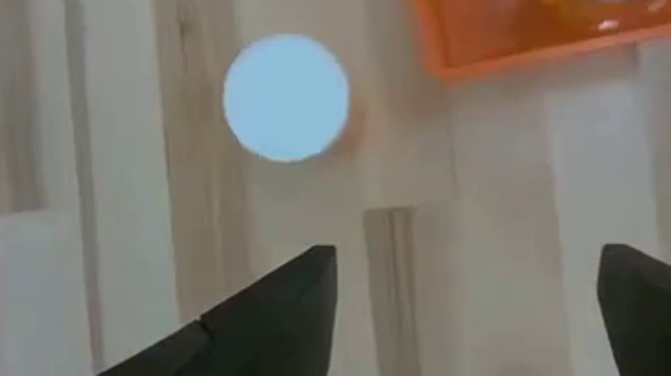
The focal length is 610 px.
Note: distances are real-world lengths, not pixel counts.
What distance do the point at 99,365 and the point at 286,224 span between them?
0.111m

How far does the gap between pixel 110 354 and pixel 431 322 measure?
0.496 feet

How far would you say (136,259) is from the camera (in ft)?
0.976

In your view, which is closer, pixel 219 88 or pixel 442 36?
pixel 442 36

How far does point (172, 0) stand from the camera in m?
0.293

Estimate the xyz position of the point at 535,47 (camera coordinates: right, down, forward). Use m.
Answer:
(0.090, -0.063, 0.260)

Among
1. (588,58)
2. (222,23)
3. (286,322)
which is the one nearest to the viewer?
(286,322)

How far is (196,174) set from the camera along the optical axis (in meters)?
0.292

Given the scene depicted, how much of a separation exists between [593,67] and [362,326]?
0.158m

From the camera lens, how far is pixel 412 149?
0.273m

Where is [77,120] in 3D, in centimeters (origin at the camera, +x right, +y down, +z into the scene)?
(-12.1, -3.3, 30.2)

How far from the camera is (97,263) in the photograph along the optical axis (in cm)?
30.1

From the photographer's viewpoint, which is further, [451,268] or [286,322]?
[451,268]

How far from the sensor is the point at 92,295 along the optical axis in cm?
30.2

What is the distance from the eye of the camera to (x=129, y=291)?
0.298 metres

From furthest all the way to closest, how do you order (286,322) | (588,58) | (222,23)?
(222,23), (588,58), (286,322)

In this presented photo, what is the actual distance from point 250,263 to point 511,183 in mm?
125

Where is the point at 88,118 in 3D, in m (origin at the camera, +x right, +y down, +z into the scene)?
(-0.115, -0.033, 0.301)

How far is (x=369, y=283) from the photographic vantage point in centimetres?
27.8

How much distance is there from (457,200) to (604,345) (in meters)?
0.092

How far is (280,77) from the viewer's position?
0.215 metres

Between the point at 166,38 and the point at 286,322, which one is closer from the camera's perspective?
the point at 286,322

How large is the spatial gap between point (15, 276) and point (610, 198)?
0.919 feet
